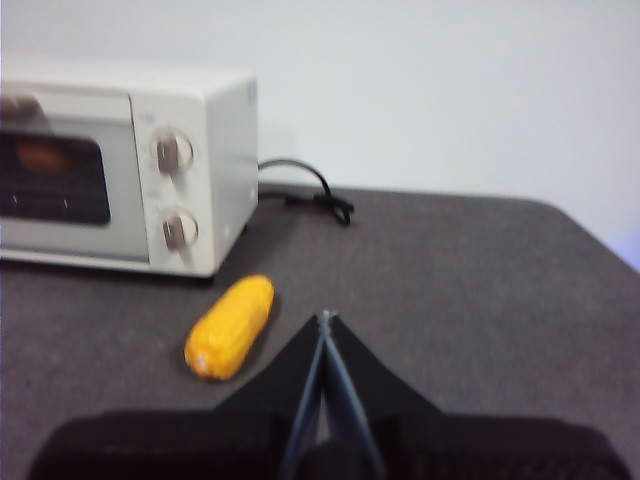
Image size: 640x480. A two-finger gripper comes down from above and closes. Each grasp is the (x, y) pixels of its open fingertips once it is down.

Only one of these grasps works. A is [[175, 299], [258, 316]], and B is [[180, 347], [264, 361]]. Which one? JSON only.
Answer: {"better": "B", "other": "finger_hits_object"}

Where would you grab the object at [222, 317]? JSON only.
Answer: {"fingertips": [[195, 319], [286, 336]]}

